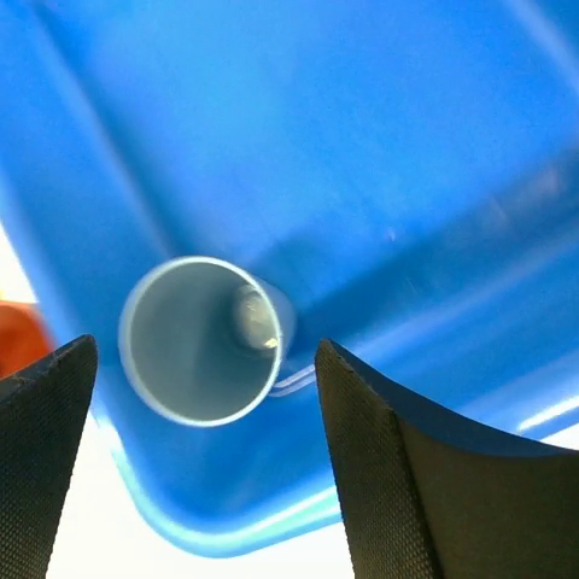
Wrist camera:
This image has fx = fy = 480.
To push the plastic bin seen at column 405, row 158 off the nearer of the photo's left and right edges, which side of it do I poke, right or left? Answer: left
To spot the plastic bin seen at column 405, row 158 near the end of an edge-to-edge sweep of the photo, should the sweep begin at the left or right edge? Answer: left
